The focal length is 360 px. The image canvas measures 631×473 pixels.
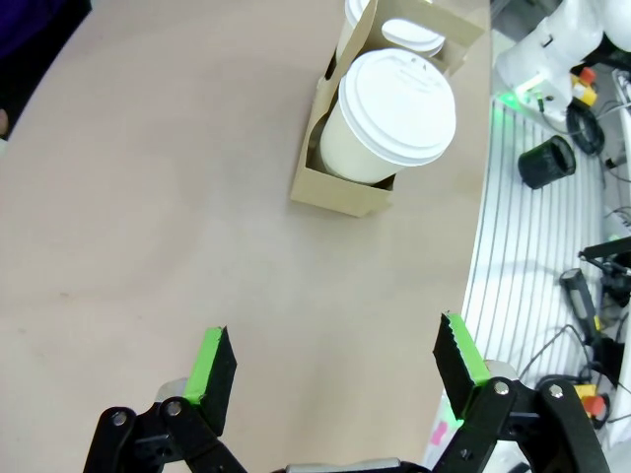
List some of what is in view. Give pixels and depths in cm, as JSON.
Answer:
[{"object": "carrier", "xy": [340, 188], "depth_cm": 32.0}]

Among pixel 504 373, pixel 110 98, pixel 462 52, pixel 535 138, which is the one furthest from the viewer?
pixel 535 138

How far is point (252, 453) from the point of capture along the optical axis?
32.3cm

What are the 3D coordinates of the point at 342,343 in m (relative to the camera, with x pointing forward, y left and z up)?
(0.366, -0.029, -0.107)

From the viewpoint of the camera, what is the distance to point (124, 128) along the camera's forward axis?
0.360m

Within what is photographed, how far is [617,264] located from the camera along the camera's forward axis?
55.6 centimetres

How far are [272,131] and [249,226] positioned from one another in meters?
0.115

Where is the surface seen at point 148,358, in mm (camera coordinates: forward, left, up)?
(322, 169, -118)

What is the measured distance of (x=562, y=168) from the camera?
57.3 centimetres

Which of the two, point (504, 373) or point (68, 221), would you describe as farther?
point (68, 221)

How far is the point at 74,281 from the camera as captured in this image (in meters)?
0.318

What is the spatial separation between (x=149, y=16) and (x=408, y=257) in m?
0.480

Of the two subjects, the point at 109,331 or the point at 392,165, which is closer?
the point at 392,165

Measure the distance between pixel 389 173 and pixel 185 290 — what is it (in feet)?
0.742

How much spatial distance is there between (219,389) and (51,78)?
48.2 centimetres

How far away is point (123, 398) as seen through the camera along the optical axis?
0.307 meters

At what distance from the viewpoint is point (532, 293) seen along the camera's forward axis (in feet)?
1.956

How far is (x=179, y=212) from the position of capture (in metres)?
0.357
